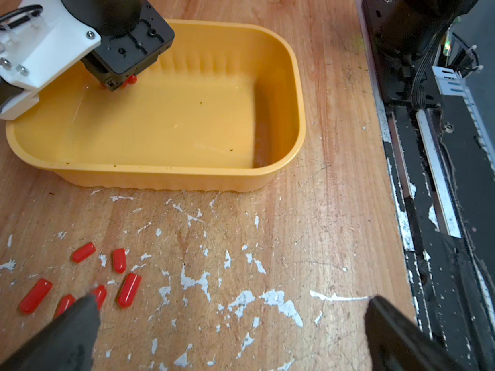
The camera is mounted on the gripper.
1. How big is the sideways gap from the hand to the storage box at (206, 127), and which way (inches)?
1.0 left
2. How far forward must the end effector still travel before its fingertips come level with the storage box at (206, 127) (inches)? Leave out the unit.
8.6
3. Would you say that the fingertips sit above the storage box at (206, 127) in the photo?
no
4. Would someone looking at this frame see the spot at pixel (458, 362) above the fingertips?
no
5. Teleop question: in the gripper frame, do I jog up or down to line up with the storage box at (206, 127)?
down
